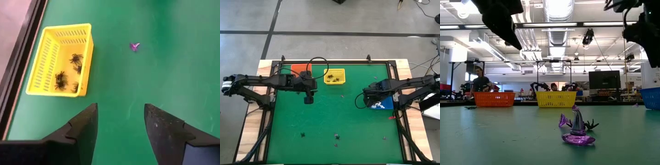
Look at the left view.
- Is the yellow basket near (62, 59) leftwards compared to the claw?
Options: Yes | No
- Yes
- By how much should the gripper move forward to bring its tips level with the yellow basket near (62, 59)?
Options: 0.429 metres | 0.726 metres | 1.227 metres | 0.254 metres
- 0.254 metres
